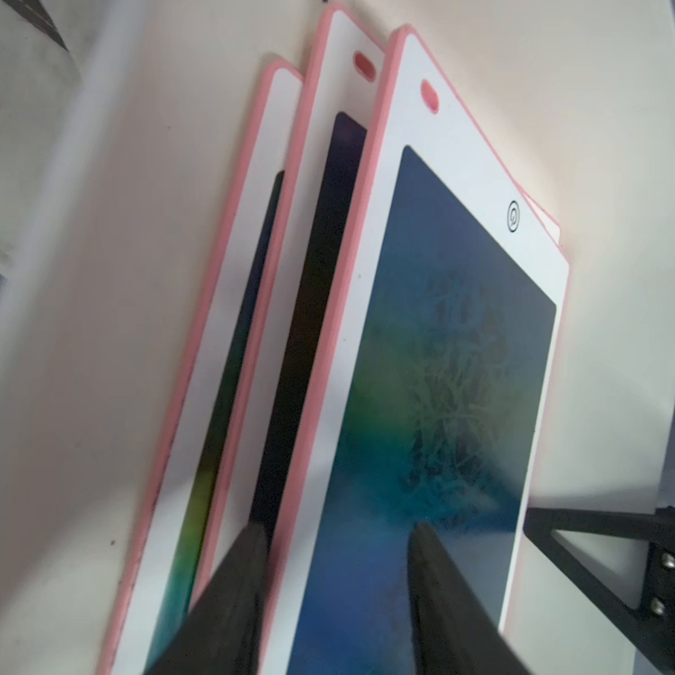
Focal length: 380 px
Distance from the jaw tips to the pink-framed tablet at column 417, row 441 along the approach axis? 3.7 cm in the pointing direction.
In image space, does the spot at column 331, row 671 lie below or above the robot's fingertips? In the image, the spot at column 331, row 671 is below the robot's fingertips.
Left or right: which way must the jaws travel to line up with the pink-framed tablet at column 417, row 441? That's right.
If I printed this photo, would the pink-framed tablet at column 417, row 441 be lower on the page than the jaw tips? No.
